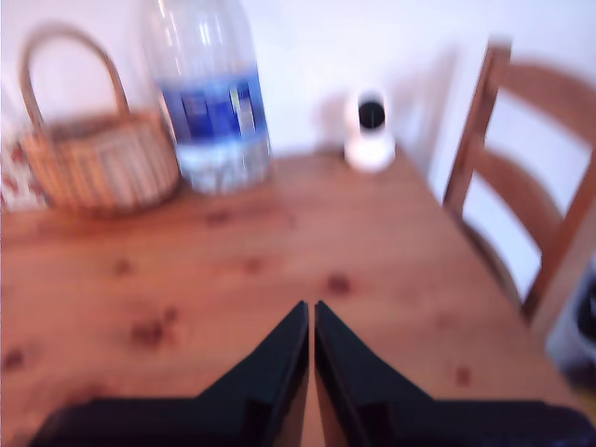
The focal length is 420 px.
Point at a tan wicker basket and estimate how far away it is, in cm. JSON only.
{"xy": [108, 163], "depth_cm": 61.7}
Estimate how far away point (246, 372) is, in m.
0.088
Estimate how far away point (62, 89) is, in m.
0.731
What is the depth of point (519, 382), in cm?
34.0
